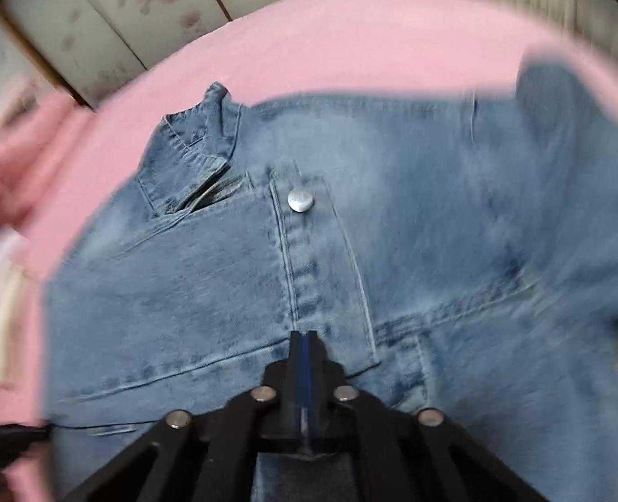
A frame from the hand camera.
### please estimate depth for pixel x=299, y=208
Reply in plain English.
The depth of pixel x=299, y=208 is 151 mm.

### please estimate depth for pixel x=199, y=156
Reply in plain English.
The depth of pixel x=199, y=156 is 214 mm.

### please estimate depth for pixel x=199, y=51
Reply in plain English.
The depth of pixel x=199, y=51 is 647 mm.

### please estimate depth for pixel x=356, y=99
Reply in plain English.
The depth of pixel x=356, y=99 is 191 mm.

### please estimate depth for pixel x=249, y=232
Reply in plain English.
The depth of pixel x=249, y=232 is 156 mm.

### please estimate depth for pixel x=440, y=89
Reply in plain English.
The depth of pixel x=440, y=89 is 186 mm.

